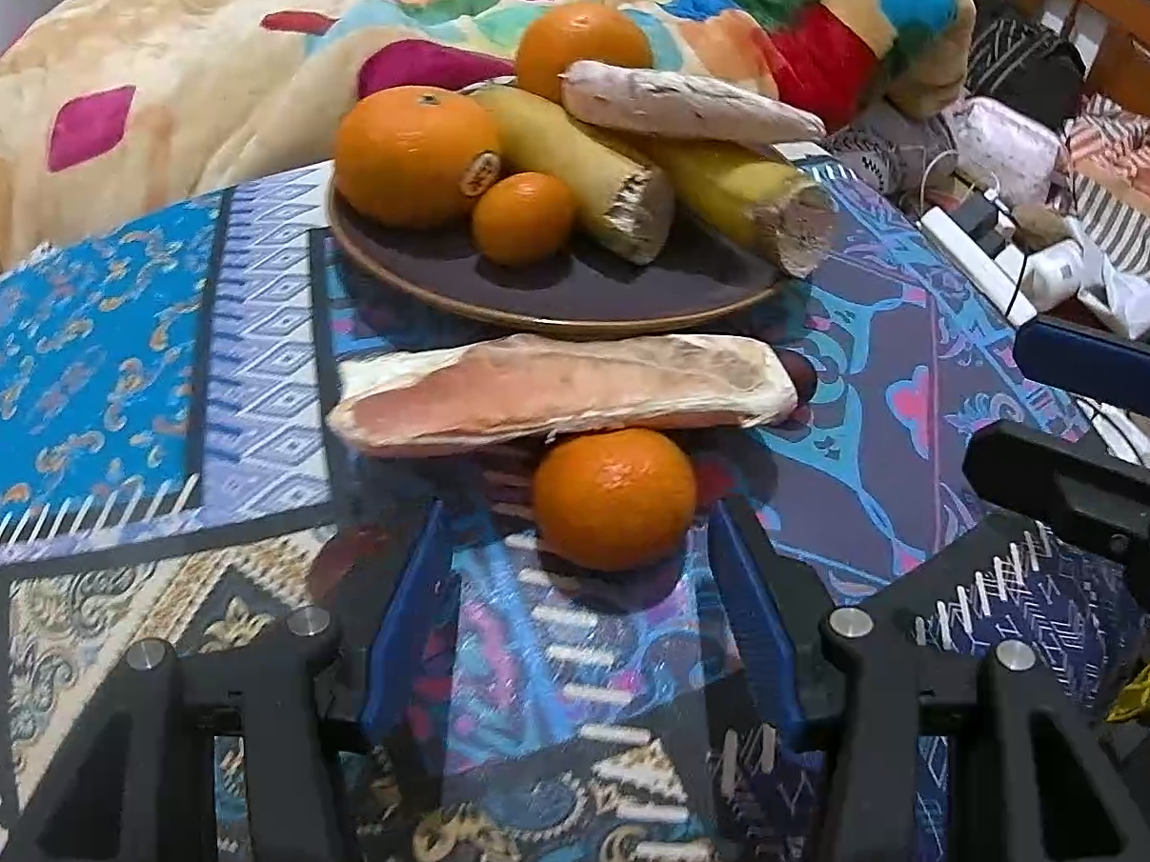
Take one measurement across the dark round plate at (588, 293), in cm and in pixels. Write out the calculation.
Real size ≈ 13.7 cm
Edges: (347, 256), (776, 287)
Size in the image = √((776 − 347)² + (287 − 256)²) = 430 px
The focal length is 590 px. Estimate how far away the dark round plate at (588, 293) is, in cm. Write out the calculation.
Distance = focal length × real size / size in the image = 590 × 13.7 / 430 = 18.8 cm
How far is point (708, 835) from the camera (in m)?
0.09
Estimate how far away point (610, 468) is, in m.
0.12
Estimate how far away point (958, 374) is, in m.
0.19
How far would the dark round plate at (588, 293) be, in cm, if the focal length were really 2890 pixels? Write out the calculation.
Distance = focal length × real size / size in the image = 2890 × 13.7 / 430 = 92.1 cm
